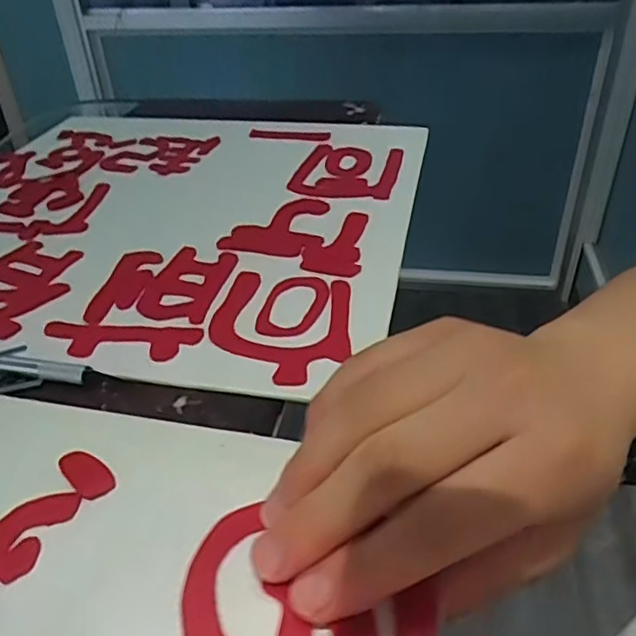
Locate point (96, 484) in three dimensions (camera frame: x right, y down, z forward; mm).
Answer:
(-73, 55, 201)

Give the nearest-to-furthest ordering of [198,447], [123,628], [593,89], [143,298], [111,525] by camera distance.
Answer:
1. [123,628]
2. [111,525]
3. [198,447]
4. [143,298]
5. [593,89]

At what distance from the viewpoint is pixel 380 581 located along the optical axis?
0.156 meters

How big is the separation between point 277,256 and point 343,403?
0.151m

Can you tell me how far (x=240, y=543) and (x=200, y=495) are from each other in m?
0.026

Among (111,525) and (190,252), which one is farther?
(190,252)

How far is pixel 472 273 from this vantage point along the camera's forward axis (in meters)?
2.268

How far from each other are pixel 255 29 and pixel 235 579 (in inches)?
77.79

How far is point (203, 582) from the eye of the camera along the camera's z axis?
0.570ft

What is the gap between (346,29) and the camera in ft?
6.592

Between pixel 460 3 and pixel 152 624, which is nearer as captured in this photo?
pixel 152 624

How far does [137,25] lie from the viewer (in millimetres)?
1812

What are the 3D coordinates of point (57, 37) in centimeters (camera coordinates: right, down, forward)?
(-74.3, -80.0, 173.0)

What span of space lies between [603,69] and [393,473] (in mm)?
2337

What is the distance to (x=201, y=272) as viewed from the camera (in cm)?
30.5

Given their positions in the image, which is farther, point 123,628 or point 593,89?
point 593,89

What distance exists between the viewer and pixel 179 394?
24.1 centimetres

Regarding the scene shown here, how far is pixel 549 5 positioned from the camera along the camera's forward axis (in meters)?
1.936

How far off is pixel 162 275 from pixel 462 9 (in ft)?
6.245

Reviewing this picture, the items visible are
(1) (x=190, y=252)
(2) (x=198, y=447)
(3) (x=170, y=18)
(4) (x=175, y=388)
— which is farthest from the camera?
(3) (x=170, y=18)

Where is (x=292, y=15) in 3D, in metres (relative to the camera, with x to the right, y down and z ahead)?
(-0.078, -0.918, 1.838)

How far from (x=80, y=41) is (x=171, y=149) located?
1.585 meters

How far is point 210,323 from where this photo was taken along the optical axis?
0.878 ft
